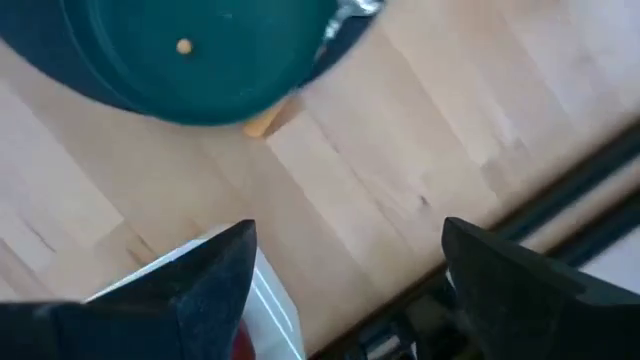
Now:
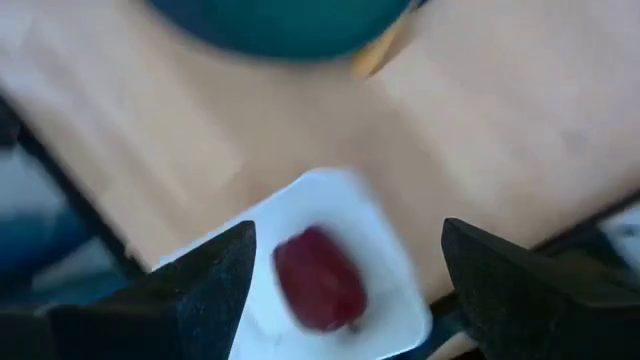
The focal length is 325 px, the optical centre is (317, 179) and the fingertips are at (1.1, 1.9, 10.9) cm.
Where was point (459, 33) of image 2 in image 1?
[338, 111]
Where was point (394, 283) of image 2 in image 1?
[278, 336]
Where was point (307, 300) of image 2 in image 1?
out of view
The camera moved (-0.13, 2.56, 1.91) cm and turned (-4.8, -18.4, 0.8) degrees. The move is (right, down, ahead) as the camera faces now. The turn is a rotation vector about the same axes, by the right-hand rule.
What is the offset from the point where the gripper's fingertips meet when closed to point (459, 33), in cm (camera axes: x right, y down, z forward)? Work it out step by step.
In image 1: (338, 111)
Lens distortion: small
Without the rotation = (338, 111) rotated by (4.8, 18.4, -0.8) degrees = (450, 74)
Shift in y = 74 - 33 = 41 px
Pixels from centre = 74 - 179 = -105 px
Depth = (focal length · move down - pixels from centre · move ahead) / shift = (325 · 2.56 - (-105) · 1.91) / 41 = (832 - (-200.55)) / 41 = 1032.55 / 41 = 25.2 cm
Right of the camera ≈ 11.1 cm
Down from the camera ≈ -11.4 cm
Offset = (right, down, depth) - fingertips = (11.1, -11.4, 25.2) - (1.1, 1.9, 10.9) = (10.0, -13.3, 14.3) cm
Between the fingers? no
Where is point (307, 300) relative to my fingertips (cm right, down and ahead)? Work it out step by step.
In image 1: out of view, so can't triangulate
Depth ≈ 25.0 cm
Right of the camera = (x - centre x) · depth / focal length = (307 - 317) · 25.0 / 325 = -0.8 cm
Down from the camera = (y - centre y) · depth / focal length = (300 - 179) · 25.0 / 325 = 9.3 cm
Offset = (right, down, depth) - fingertips = (-0.8, 9.3, 25.0) - (1.1, 1.9, 10.9) = (-1.9, 7.4, 14.1) cm
Between the fingers? no
